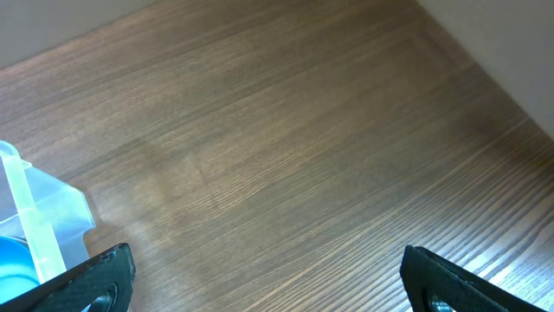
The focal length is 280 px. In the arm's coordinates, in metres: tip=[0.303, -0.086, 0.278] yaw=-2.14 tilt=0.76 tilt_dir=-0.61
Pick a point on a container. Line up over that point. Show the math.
Container: pixel (47, 220)
Going straight down, the gripper lands at: (264, 254)
Error right in the image ≈ -0.214 m
Error up in the image ≈ 0.028 m
Image right, in the arm's axes = (cos(yaw), sin(yaw)) = (cos(-2.14), sin(-2.14)) = (-0.539, -0.842)
Image up, in the arm's axes = (-sin(yaw), cos(yaw)) = (0.842, -0.539)
Move = error right × image right + error up × image up = -0.214 × (-0.539, -0.842) + 0.028 × (0.842, -0.539) = (0.139, 0.165) m
Target = tip + move = (0.303, -0.086) + (0.139, 0.165) = (0.442, 0.079) m
Length of the move = √(0.139² + 0.165²) = 0.216 m
Already lined up (within 0.02 m)? 0.216 ≥ 0.02, so no
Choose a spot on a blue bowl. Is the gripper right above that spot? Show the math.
Blue bowl: pixel (18, 272)
Going straight down, the gripper lands at: (264, 254)
Error right in the image ≈ -0.267 m
Error up in the image ≈ -0.022 m
Image right, in the arm's axes = (cos(yaw), sin(yaw)) = (cos(-2.14), sin(-2.14)) = (-0.539, -0.842)
Image up, in the arm's axes = (-sin(yaw), cos(yaw)) = (0.842, -0.539)
Move = error right × image right + error up × image up = -0.267 × (-0.539, -0.842) + (-0.022) × (0.842, -0.539) = (0.125, 0.237) m
Target = tip + move = (0.303, -0.086) + (0.125, 0.237) = (0.428, 0.151) m
Length of the move = √(0.125² + 0.237²) = 0.268 m
Lined up (within 0.02 m)? 0.268 ≥ 0.02, so no
